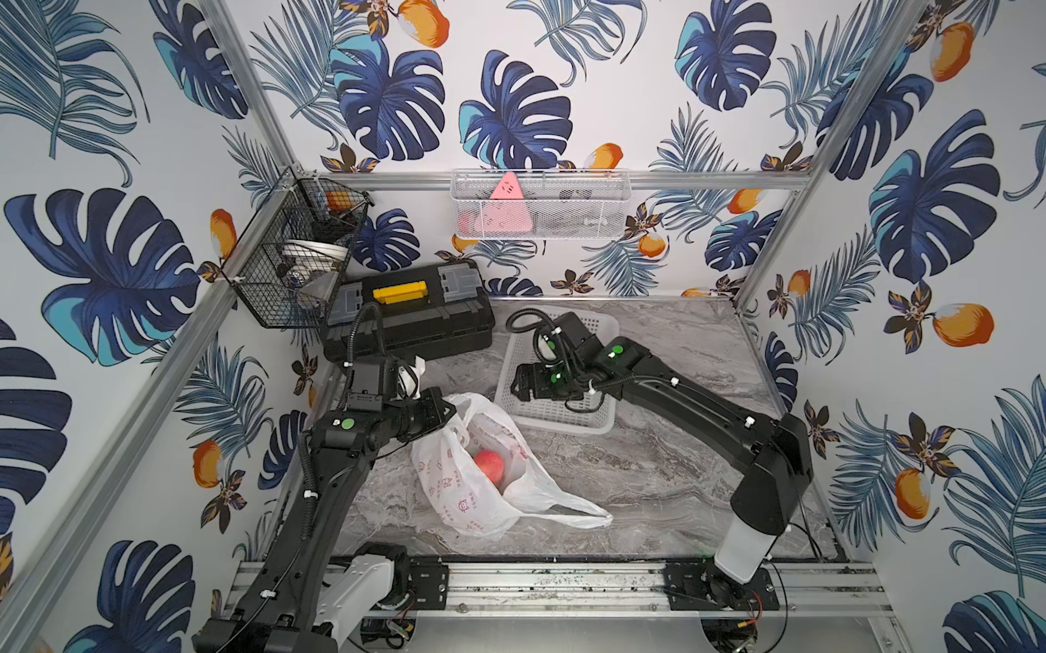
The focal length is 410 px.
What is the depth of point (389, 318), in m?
0.97
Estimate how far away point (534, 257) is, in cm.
115.3
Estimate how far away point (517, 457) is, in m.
0.81
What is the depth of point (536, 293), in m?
1.27
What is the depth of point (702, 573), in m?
0.77
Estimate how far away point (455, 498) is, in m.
0.72
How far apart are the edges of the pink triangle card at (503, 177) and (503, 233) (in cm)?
12.2
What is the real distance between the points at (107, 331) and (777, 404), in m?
1.31
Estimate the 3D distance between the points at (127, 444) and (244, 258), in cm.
36.9
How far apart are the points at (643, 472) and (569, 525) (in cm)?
27.0
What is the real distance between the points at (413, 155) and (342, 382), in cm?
58.7
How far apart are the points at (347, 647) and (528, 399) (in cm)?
53.0
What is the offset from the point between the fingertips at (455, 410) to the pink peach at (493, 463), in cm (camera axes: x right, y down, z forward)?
6.5, 12.2, 7.2
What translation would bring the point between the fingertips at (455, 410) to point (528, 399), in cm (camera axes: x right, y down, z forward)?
13.6, -2.6, -4.4
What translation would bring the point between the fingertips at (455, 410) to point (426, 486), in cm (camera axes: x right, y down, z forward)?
-5.7, 14.6, 0.6
